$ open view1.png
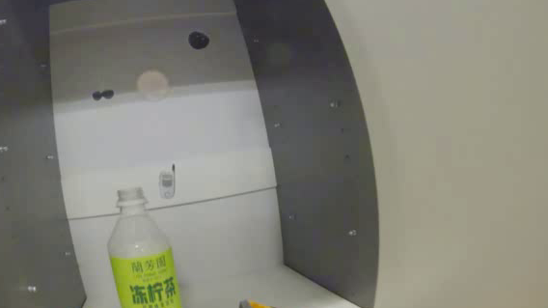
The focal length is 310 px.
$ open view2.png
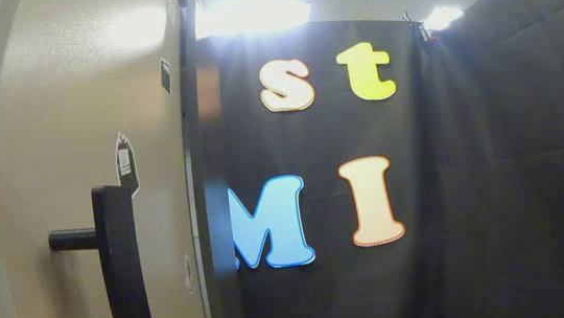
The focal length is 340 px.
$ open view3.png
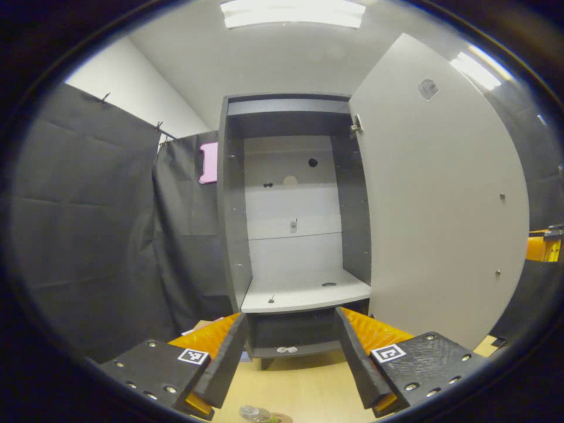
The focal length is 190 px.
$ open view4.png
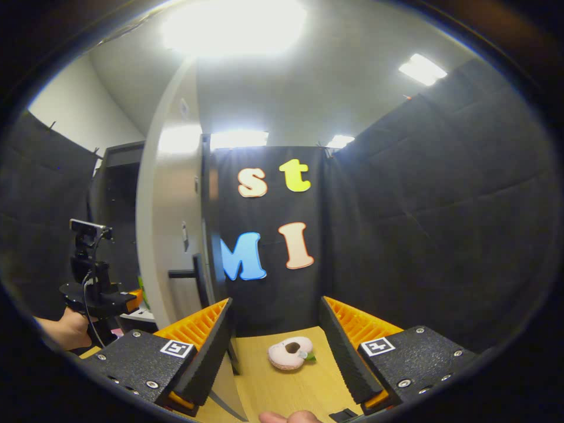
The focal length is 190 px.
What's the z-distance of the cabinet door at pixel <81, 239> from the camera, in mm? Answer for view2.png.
The cabinet door at pixel <81, 239> sits about 128 millimeters away.
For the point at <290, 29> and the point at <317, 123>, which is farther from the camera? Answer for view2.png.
I think the point at <290, 29>.
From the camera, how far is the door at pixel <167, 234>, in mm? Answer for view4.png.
167 millimeters from the camera.
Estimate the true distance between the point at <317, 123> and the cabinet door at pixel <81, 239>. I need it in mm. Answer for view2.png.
It comes to 957 millimeters.
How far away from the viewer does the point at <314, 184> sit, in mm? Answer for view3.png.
470 millimeters, roughly.
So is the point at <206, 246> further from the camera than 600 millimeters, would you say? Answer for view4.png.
no
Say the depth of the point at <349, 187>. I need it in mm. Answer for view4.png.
It's about 1017 millimeters away.
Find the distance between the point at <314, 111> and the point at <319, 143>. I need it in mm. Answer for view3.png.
It comes to 178 millimeters.
